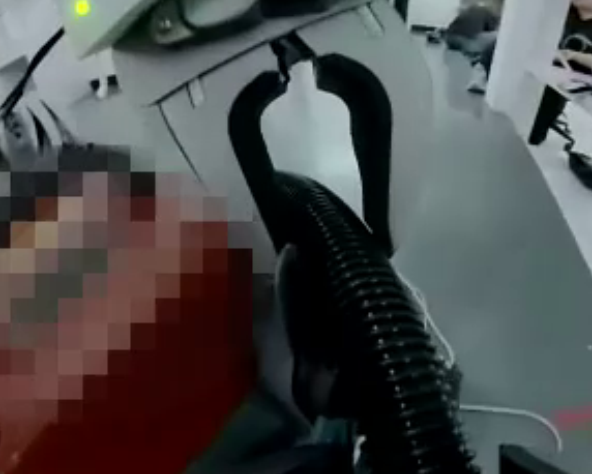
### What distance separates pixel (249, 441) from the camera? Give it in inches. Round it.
6 in

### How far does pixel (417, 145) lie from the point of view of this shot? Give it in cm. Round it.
13 cm

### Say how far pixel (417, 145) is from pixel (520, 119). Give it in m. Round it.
1.66 m

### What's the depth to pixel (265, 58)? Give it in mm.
121 mm

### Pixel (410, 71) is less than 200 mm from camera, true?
yes

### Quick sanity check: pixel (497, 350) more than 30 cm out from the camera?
yes

